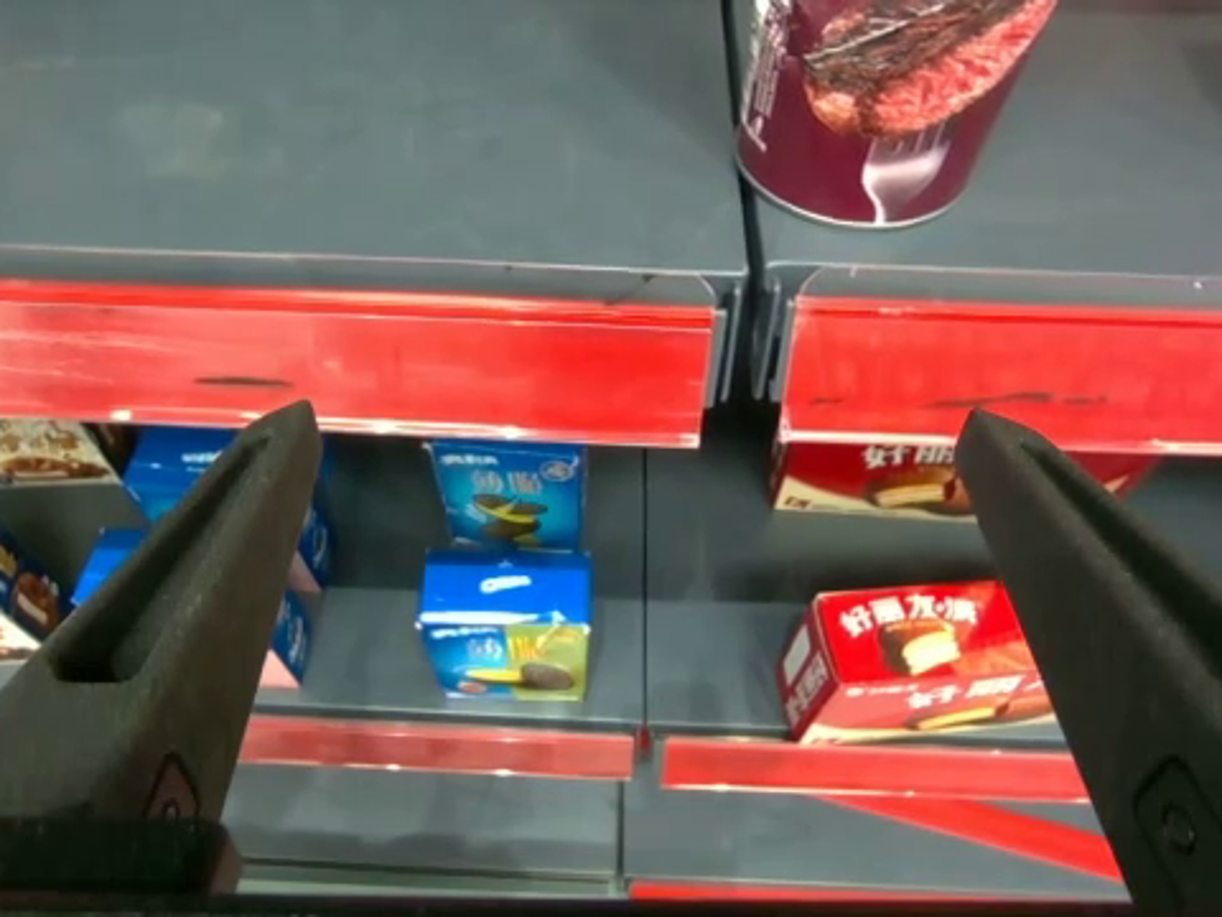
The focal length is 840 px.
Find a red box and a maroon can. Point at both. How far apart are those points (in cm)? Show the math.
Red box: at (907, 663), depth ~ 44.6 cm
Maroon can: at (879, 85), depth ~ 18.4 cm
Offset in the image plane ~ 22.2 cm
Depth offset = 44.6 - 18.4 = 26.2 cm
Total distance = sqrt(offset in the image plane**2 + depth offset**2) = sqrt(22.2**2 + 26.2**2) = 34.3 cm
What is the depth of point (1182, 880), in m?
0.079
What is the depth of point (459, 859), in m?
0.657
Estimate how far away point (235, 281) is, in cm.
22.0
